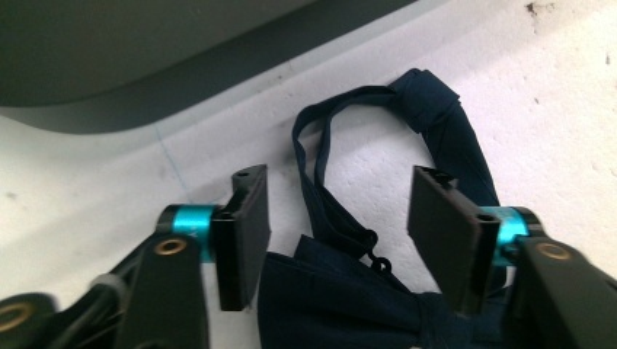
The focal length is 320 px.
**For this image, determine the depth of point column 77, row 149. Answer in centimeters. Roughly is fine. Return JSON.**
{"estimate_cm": 13}

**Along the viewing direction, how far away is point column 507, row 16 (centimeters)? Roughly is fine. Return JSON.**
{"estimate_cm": 14}

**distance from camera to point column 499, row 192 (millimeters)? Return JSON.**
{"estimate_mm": 125}

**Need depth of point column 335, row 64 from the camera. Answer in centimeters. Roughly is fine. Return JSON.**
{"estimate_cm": 14}

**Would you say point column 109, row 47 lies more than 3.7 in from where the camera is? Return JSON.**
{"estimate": true}

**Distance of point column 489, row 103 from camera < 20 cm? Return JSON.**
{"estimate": true}

